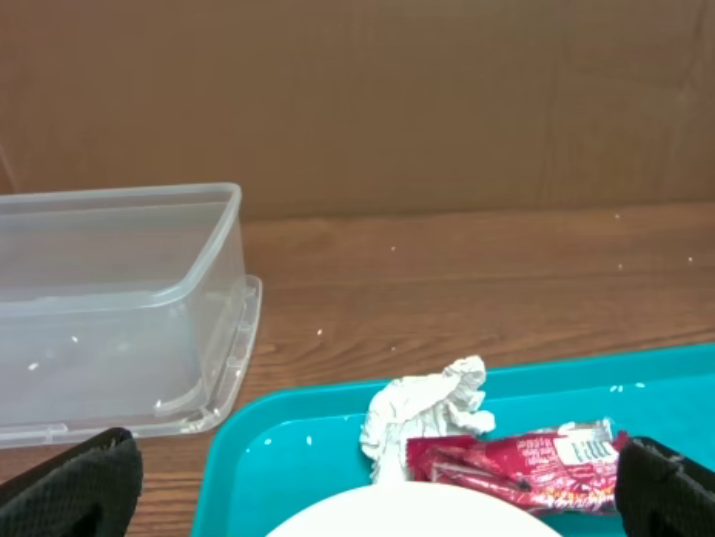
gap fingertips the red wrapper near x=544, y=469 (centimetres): 21
